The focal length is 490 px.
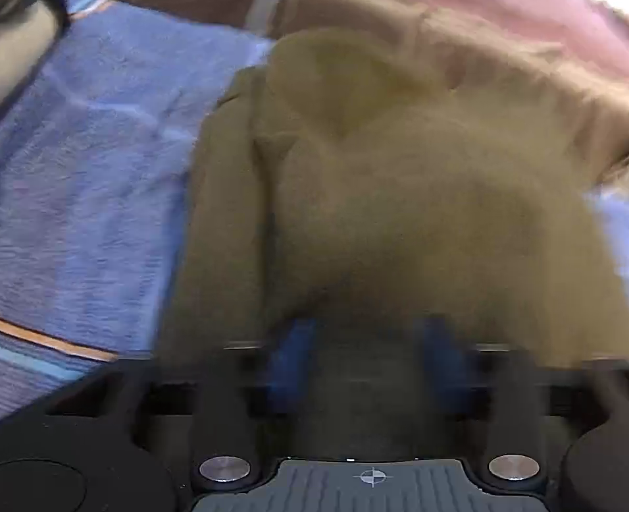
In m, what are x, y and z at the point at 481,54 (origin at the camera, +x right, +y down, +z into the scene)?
(0.274, -0.333, 0.733)

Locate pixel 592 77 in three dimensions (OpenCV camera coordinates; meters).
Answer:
(0.537, -0.341, 0.799)

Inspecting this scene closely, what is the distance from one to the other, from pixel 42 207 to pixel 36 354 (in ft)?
0.267

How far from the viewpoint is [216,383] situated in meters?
0.090

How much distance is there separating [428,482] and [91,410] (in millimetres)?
62

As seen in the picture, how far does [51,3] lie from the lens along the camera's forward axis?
0.255m

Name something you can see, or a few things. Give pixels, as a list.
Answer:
- olive garment [383,208]

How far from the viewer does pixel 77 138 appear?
26.7 cm

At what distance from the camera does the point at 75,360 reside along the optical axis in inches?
8.16

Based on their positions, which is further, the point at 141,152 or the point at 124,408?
the point at 141,152

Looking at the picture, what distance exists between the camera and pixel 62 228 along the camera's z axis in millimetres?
237

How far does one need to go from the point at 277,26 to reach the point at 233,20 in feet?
0.216

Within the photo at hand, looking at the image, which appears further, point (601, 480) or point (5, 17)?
point (5, 17)

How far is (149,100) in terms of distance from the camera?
0.305 metres

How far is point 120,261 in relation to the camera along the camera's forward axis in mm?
243

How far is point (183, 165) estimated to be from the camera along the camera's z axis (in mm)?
290

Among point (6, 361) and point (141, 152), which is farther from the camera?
point (141, 152)

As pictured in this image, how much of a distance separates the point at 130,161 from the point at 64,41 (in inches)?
4.60
